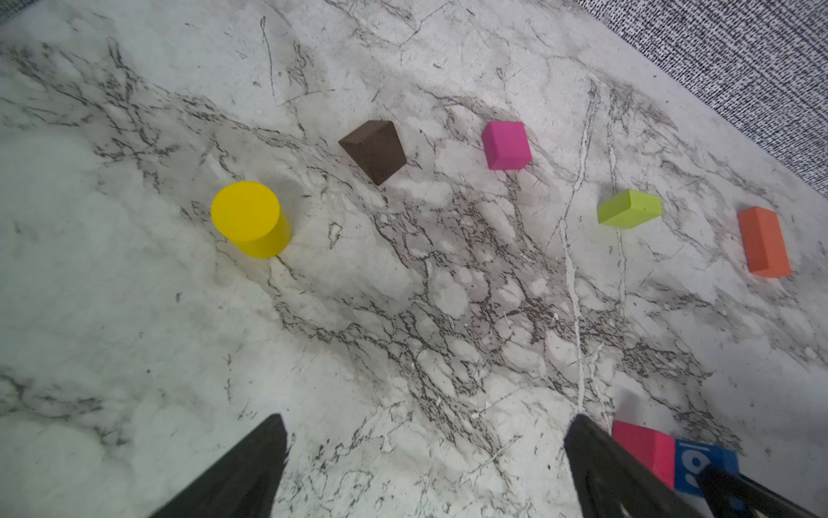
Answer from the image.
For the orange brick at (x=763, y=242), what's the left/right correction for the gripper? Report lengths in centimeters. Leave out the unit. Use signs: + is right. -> 31.7
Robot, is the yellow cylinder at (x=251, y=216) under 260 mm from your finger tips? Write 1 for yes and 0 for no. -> 1
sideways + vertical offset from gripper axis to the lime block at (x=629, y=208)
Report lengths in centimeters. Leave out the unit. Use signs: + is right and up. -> [15.3, 2.8]
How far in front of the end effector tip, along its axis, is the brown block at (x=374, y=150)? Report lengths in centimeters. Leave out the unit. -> 13.5
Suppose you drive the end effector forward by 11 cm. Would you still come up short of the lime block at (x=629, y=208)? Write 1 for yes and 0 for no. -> 1
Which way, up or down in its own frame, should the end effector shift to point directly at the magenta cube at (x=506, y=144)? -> up
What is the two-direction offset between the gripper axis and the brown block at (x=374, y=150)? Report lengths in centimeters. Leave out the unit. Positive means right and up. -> [-3.1, 6.7]
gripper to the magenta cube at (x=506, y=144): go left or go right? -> right
